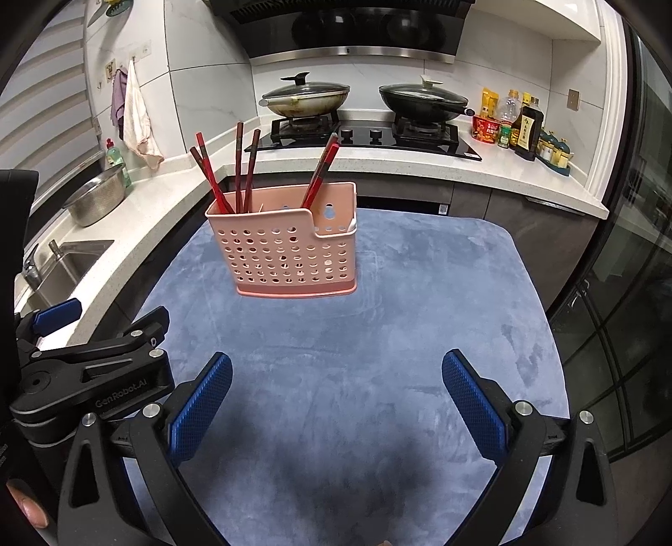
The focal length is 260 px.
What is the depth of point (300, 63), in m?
0.865
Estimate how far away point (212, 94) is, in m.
0.700
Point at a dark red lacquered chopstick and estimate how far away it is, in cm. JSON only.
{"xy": [257, 131], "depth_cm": 28.0}
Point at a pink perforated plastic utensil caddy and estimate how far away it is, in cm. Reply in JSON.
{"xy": [283, 251], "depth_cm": 32.1}
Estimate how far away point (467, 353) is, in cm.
30.3
